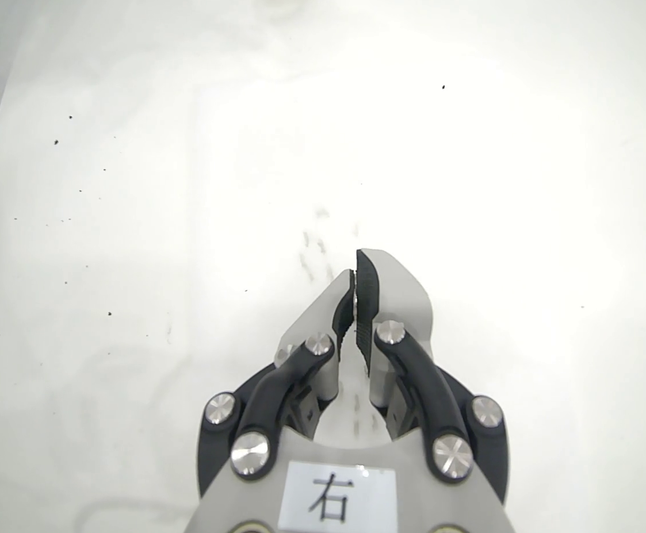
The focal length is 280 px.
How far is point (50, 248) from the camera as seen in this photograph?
0.180m

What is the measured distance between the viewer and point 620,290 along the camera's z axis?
13.1 cm

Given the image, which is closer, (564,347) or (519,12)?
(564,347)

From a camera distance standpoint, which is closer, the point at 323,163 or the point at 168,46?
the point at 323,163

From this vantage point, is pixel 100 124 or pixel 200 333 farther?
pixel 100 124

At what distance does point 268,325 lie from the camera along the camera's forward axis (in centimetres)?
14.9

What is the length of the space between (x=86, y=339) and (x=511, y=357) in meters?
0.240

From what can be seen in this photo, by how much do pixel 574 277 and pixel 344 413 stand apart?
14.3 centimetres

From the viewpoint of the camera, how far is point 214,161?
17.3cm

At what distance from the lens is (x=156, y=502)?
0.141 meters

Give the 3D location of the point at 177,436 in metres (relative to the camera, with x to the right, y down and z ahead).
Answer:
(-0.077, 0.090, 0.145)

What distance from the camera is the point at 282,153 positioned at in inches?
6.58

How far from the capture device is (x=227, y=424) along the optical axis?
0.068 meters

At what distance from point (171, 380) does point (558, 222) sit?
232mm

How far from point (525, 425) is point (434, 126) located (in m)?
0.171

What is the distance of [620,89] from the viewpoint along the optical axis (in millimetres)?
150

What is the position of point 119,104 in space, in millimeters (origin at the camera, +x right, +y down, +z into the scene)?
(-143, -115, 193)
